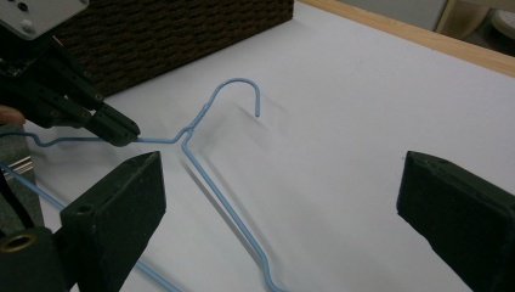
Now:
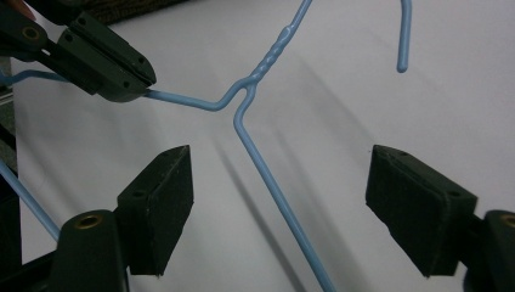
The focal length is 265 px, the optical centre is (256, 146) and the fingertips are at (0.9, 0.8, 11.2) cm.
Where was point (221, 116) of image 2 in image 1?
[176, 145]
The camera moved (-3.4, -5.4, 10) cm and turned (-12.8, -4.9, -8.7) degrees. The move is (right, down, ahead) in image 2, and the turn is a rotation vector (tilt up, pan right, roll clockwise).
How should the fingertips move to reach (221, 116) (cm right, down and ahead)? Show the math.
In image 1: (176, 145)
Lens distortion: small
Corrected for the turn = (176, 145) rotated by (12.8, 4.9, 8.7) degrees = (204, 75)
Disparity in y = 75 - 116 = -41 px
Pixels from centre = 75 - 146 = -71 px
Depth = (focal length * move down - pixels from centre * move ahead) / disparity = (265 * (-5.4) - (-71) * 10) / (-41) = (-1431 - (-710)) / (-41) = -721 / (-41) = 17.6 cm
Right of the camera = (x - centre x) * depth / focal length = (221 - 256) * 17.6 / 265 = -2.3 cm
Down from the camera = (y - centre y) * depth / focal length = (116 - 146) * 17.6 / 265 = -2.0 cm
From the fingertips = (right, down, depth) - fingertips = (-2.3, -2.0, 17.6) - (0.9, 0.8, 11.2) = (-3.2, -2.8, 6.4) cm
Would the fingertips close on that exact spot? no
